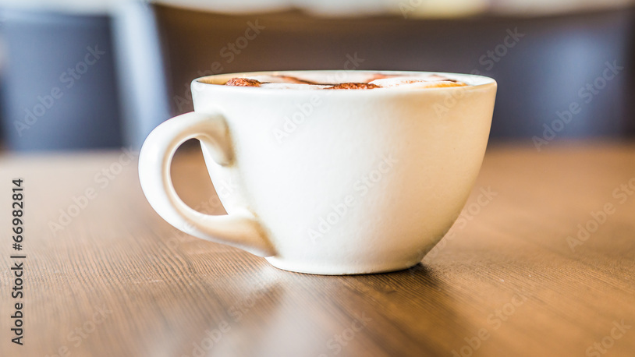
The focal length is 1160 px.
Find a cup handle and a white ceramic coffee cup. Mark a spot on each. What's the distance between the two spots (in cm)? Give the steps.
Cup handle: pixel (169, 199), depth: about 38.6 cm
White ceramic coffee cup: pixel (326, 167), depth: about 38.7 cm
Difference in the image plane: about 5.3 cm
Depth difference = 38.7 - 38.6 = 0.1 cm
Total distance = sqrt(difference in the image plane^2 + depth difference^2) = sqrt(5.3^2 + 0.1^2) = 5.3 cm
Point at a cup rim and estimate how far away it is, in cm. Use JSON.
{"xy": [456, 76], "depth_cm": 44.4}
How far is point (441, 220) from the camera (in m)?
0.41
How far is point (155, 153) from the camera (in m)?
0.39
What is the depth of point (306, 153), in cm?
38.6
